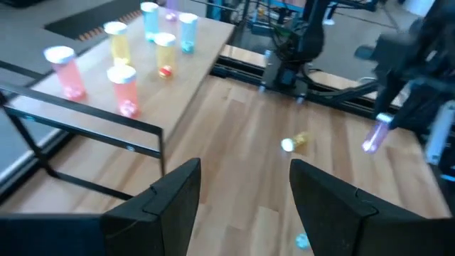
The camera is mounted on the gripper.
How far above or below the gripper's pointing line does the pink bottle @ 59,54 sit in the in-hand camera in centimeters? Roughly is fine.
Answer: 5cm up
Is the pink bottle @ 59,54 sitting left or right of the fingertips?
Answer: Left
What forward distance along the gripper's axis separates the fingertips from the pink bottle @ 59,54 in centimeters? Roughly is fine.
Answer: About 17cm
